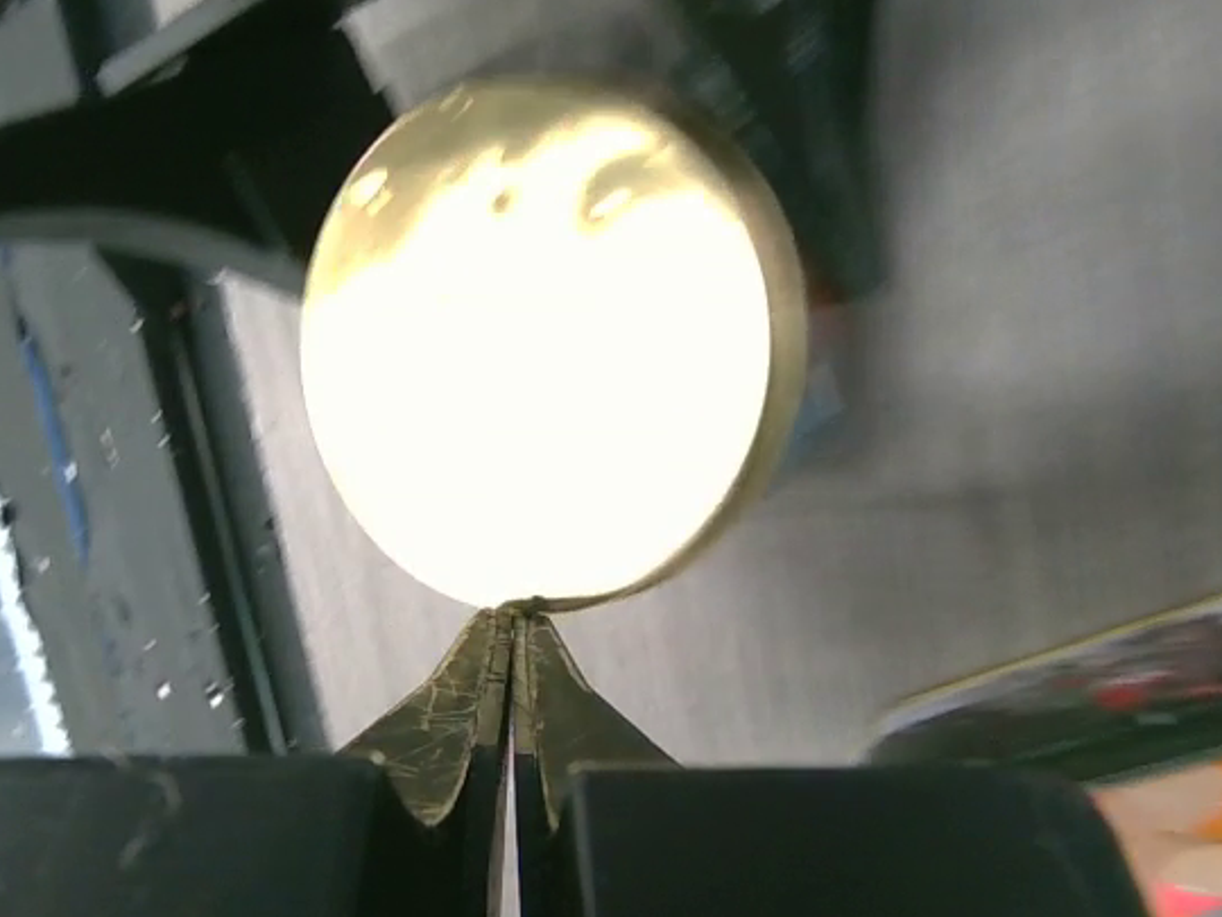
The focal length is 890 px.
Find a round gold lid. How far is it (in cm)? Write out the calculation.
Position in the image: (548, 349)
Edges: (539, 600), (567, 82)
Size in pixels = √((567 − 539)² + (600 − 82)²) = 519 px
Real size ≈ 7.6 cm
Distance from the camera = focal length × real size ÷ size in pixels = 890 × 7.6 ÷ 519 = 13.0 cm
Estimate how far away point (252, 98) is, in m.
0.16
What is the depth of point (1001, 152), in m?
0.15
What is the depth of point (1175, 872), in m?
0.15
